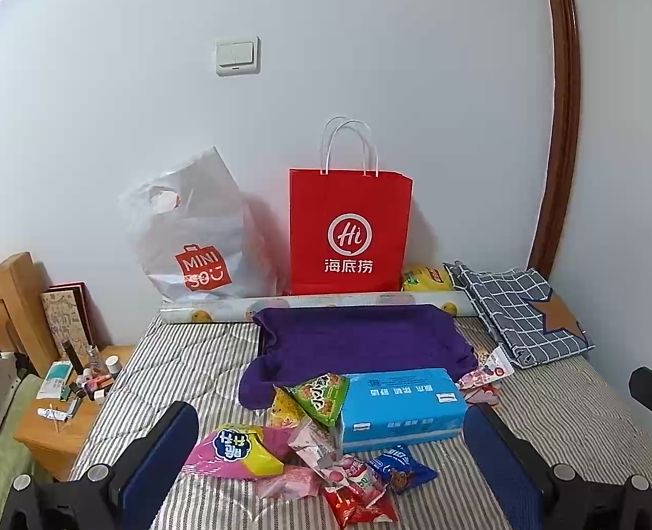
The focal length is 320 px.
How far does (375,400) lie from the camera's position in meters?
0.330

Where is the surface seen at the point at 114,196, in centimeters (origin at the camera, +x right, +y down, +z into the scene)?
(-48.9, -17.9, 61.1)

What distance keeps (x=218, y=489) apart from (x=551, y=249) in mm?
927

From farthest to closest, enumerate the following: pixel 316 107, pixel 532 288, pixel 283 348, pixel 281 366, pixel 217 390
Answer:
pixel 532 288
pixel 316 107
pixel 283 348
pixel 281 366
pixel 217 390

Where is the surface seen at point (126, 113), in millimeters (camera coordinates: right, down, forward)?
(-431, -353, 543)

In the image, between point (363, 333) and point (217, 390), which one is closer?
point (217, 390)

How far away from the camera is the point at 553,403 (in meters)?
0.379

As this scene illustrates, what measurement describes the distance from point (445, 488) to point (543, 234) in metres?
0.741

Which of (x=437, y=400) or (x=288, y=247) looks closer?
(x=437, y=400)

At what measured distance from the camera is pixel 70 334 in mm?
660

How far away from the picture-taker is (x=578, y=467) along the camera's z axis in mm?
256

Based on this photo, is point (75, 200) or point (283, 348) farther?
point (75, 200)

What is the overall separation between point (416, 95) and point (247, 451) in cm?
70.3

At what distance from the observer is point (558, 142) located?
627 mm

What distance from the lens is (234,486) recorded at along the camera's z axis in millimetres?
266

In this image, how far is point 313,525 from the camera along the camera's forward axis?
0.230 metres

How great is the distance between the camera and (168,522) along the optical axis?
8.32 inches

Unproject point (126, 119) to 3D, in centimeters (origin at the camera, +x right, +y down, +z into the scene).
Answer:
(-43.3, -34.0, 54.8)

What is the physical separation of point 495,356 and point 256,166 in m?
0.558

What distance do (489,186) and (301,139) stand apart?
0.461 m

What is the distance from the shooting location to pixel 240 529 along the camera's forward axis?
21.9 centimetres

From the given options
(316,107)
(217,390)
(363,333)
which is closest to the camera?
(217,390)

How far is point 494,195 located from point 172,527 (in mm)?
886
